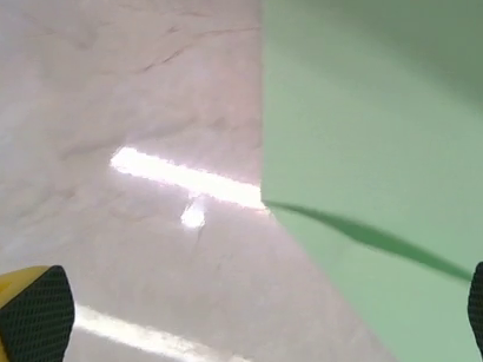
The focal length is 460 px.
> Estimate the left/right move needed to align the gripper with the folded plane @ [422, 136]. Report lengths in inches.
right by 2.3in
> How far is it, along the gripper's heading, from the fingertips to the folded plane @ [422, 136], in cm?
8.8cm
